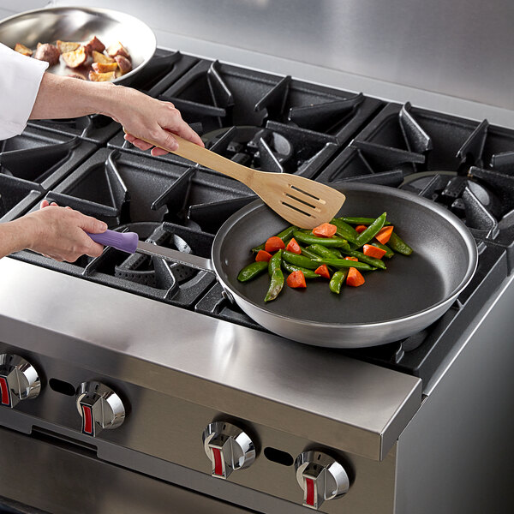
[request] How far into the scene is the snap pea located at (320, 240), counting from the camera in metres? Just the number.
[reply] 1.85
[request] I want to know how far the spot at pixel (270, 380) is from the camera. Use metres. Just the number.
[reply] 1.70
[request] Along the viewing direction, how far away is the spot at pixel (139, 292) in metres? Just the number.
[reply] 1.85
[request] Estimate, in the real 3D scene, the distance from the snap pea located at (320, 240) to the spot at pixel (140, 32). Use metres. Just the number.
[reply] 0.64
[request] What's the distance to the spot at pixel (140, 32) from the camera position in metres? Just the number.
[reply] 2.31
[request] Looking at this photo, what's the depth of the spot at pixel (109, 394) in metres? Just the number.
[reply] 1.83
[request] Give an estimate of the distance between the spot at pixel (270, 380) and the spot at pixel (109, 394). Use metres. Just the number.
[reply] 0.25
